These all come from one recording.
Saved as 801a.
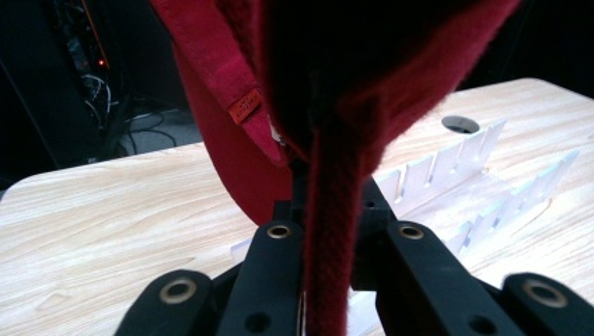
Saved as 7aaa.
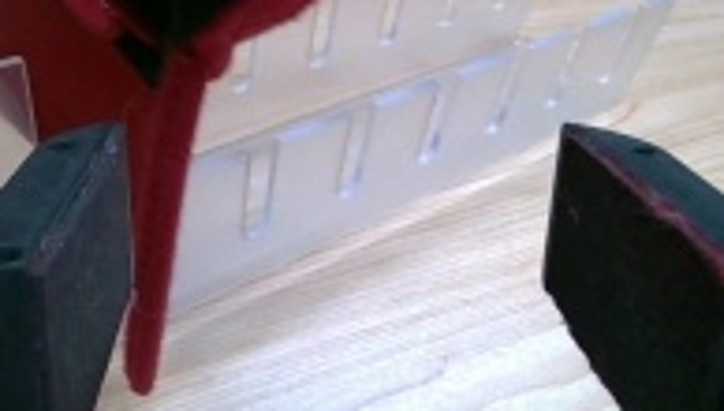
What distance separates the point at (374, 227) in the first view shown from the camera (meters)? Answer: From where the picture was taken, the point at (374, 227) in the first view shown is about 0.080 meters away.
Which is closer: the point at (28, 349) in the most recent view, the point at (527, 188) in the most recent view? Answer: Between the point at (527, 188) in the most recent view and the point at (28, 349) in the most recent view, the nearer to the camera turns out to be the point at (28, 349) in the most recent view.
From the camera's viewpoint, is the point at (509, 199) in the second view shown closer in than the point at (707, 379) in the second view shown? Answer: No.
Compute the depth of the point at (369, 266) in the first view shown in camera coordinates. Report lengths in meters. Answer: Along the camera's viewing axis, the point at (369, 266) in the first view shown is 0.080 meters out.
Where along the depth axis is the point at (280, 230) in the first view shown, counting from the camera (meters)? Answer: The point at (280, 230) in the first view shown sits 0.078 meters from the camera.
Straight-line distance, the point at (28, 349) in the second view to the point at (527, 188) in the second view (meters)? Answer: The distance from the point at (28, 349) in the second view to the point at (527, 188) in the second view is 0.353 meters.
